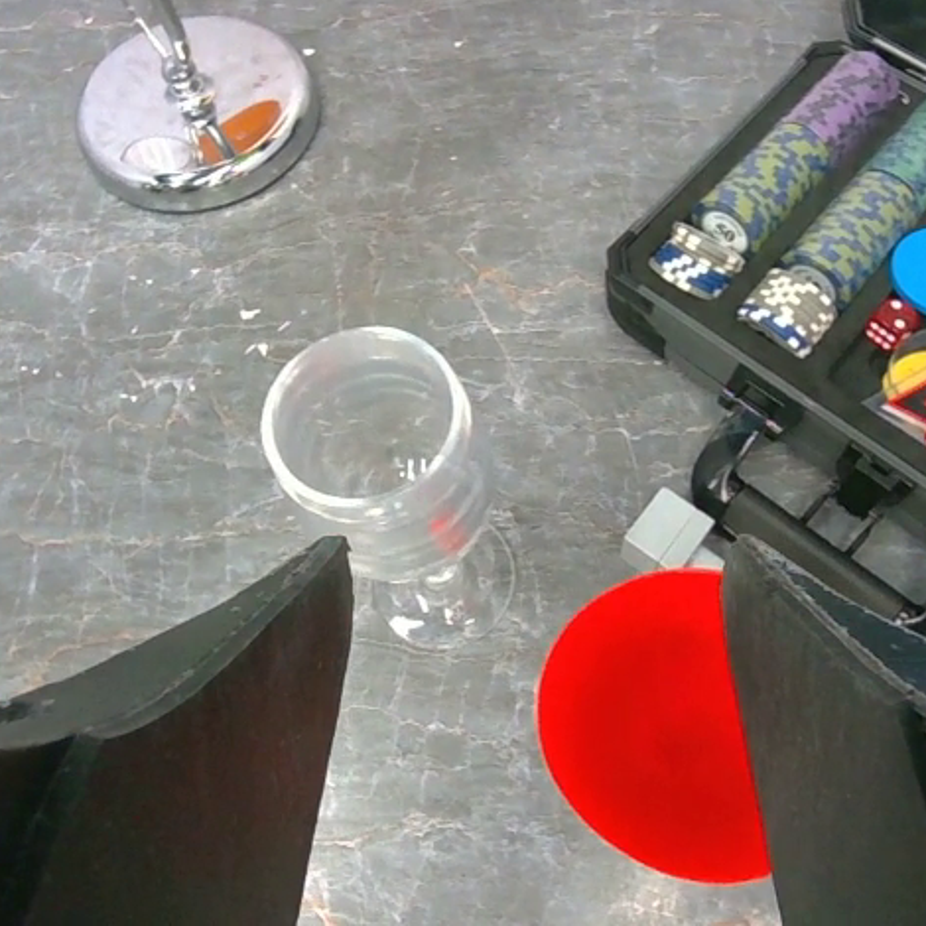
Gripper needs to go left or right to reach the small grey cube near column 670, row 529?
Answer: Right
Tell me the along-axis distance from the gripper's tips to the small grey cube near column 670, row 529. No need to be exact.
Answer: 5 inches
